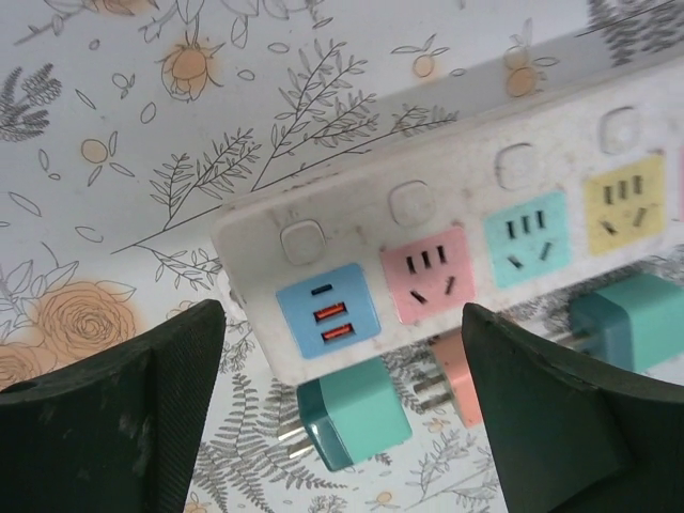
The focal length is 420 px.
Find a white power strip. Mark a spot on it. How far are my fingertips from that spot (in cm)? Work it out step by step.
Where the fingertips would meet: pixel (341, 310), depth ~ 14.9 cm
White power strip: pixel (499, 208), depth ~ 16.0 cm
Ahead = object depth - fingertip depth = 16.0 - 14.9 = 1.1 cm
Right of the fingertips ~ 6.1 cm
Down from the fingertips ~ -3.7 cm
Straight-line distance = sqrt(ahead**2 + right**2 + down**2) = sqrt(1.1**2 + 6.1**2 + (-3.7)**2) = 7.2 cm
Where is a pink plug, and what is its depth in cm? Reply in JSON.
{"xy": [447, 347], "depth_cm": 20.0}
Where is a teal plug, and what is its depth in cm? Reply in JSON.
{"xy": [353, 417], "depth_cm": 18.9}
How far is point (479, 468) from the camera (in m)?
0.25
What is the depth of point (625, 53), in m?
0.18
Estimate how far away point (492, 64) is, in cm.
17.0
